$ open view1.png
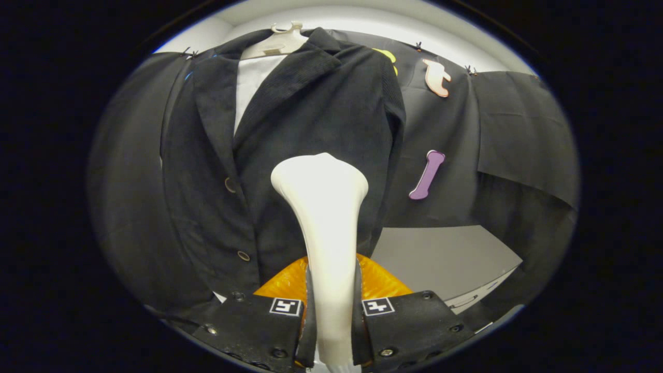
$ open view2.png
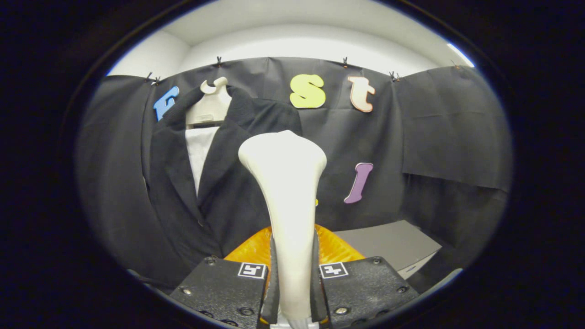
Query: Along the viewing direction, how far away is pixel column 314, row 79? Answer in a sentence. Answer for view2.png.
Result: In camera coordinates, pixel column 314, row 79 has a depth of 0.698 metres.
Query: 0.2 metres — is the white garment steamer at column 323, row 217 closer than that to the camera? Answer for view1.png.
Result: yes
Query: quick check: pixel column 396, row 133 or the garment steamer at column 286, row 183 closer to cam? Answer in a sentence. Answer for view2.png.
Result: Between the garment steamer at column 286, row 183 and pixel column 396, row 133, the nearer to the camera turns out to be the garment steamer at column 286, row 183.
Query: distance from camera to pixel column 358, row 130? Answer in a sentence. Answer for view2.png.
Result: The distance from the camera to pixel column 358, row 130 is 0.771 metres.
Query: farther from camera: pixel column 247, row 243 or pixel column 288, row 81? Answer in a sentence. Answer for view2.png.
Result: Between pixel column 247, row 243 and pixel column 288, row 81, the more distant from the lens is pixel column 288, row 81.
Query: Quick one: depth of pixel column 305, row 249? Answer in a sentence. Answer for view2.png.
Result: The camera is separated from pixel column 305, row 249 by 0.098 metres.
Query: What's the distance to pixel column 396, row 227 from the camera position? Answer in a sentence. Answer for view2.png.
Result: Relative to the camera, pixel column 396, row 227 sits at a depth of 0.494 metres.
